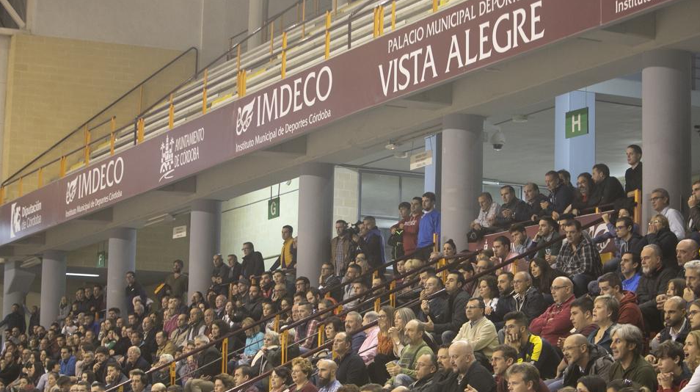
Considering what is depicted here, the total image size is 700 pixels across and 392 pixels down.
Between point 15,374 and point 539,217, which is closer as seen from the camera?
point 539,217

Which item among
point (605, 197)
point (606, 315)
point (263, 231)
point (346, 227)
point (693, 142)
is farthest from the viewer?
point (263, 231)

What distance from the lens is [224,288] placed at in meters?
19.1

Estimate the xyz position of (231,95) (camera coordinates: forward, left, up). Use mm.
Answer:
(20948, 2066, 1747)

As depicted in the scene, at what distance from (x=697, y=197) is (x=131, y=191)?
1253cm

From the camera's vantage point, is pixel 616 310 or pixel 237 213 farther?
pixel 237 213

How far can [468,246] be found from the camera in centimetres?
1437

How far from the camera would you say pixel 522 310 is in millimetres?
10536

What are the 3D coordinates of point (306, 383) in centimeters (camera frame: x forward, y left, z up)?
(1087, 40, -170)

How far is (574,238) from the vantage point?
1104cm

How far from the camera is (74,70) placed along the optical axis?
29.2 m

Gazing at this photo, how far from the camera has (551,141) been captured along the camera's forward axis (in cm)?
2217

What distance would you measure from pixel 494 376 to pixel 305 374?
235 cm

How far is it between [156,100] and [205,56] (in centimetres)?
163

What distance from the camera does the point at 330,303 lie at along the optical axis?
14714 mm

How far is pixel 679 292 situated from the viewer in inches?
341

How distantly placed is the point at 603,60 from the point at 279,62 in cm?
997

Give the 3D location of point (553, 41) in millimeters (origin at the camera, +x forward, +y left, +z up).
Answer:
(11606, -1984, 1505)

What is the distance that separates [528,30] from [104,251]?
19.1 meters

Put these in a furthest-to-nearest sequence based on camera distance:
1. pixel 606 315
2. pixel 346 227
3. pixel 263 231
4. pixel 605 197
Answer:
1. pixel 263 231
2. pixel 346 227
3. pixel 605 197
4. pixel 606 315

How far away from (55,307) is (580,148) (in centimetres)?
1302

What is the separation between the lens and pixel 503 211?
13795 mm

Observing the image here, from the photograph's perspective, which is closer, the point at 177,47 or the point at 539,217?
the point at 539,217
